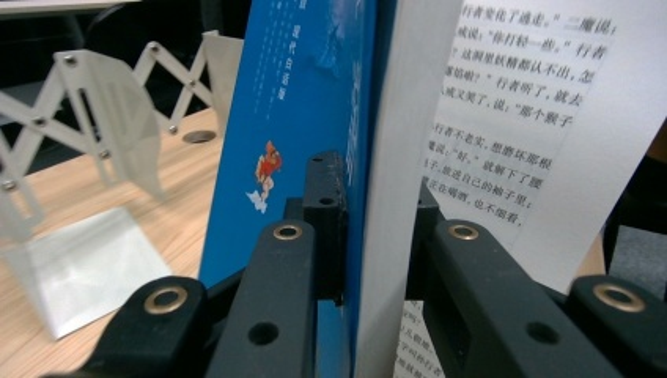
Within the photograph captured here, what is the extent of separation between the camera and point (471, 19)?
157mm

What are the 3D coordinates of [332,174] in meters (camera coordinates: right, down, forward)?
(0.000, -0.005, 0.102)

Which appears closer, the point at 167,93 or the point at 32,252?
the point at 32,252

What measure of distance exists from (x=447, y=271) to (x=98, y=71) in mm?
346

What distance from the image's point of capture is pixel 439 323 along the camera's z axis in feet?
0.253

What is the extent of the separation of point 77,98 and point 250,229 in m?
0.254

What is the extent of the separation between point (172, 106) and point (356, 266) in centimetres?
136.8

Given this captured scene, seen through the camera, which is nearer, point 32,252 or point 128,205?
point 32,252

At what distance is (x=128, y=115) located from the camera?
0.303 meters

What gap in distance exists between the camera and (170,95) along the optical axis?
1355 millimetres

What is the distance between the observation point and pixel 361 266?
0.234 ft

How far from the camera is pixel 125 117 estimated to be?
0.308 meters

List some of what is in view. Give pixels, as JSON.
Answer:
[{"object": "book", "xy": [315, 118]}]

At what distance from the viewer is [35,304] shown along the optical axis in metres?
0.242

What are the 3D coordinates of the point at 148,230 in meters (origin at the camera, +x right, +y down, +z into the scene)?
(-0.179, 0.040, 0.329)

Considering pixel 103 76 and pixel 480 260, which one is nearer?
pixel 480 260

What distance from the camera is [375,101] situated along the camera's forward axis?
63 millimetres

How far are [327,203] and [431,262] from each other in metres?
0.029
